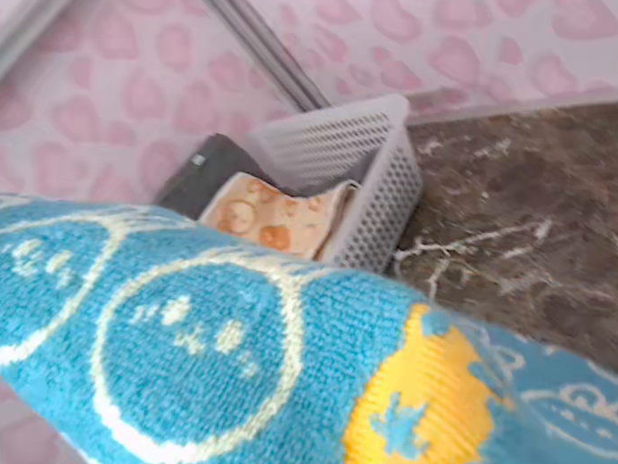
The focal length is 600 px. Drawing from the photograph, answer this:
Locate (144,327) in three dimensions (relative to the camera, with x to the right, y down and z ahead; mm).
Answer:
(-35, 20, 137)

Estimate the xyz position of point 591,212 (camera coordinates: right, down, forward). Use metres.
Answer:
(0.263, -0.016, 0.529)

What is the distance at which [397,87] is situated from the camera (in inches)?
33.07

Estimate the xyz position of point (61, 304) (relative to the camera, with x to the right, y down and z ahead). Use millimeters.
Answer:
(-57, 16, 151)

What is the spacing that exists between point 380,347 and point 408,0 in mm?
659

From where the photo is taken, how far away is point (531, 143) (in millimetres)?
636

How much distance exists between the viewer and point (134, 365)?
131mm

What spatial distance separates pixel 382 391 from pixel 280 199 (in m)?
0.723

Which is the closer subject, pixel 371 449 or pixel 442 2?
pixel 371 449

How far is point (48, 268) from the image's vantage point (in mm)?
162

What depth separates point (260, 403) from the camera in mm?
115

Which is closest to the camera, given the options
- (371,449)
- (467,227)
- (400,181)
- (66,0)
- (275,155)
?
(371,449)

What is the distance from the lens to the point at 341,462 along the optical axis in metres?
0.102

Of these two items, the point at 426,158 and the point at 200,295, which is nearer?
the point at 200,295

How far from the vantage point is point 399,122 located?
641mm

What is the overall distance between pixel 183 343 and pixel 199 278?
0.061ft

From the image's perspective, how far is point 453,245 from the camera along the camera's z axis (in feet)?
2.062

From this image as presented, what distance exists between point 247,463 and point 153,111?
2.566 ft

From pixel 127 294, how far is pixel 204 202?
0.691 m

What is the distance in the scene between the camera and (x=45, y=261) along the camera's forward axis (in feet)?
0.537

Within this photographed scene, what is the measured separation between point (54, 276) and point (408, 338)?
95mm

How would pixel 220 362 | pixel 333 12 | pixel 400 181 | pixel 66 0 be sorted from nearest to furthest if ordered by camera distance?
1. pixel 220 362
2. pixel 400 181
3. pixel 66 0
4. pixel 333 12
